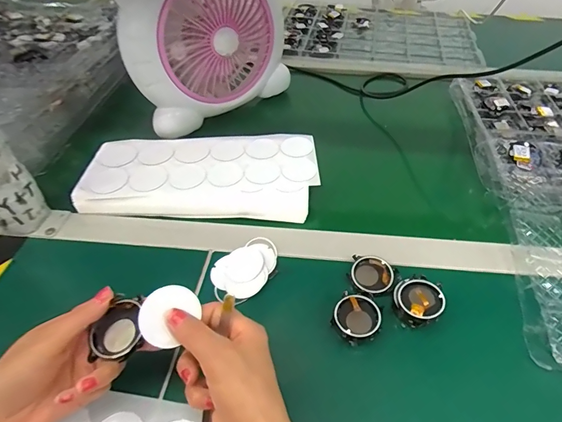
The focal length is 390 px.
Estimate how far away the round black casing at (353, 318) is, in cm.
37.4
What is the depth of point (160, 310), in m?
0.286
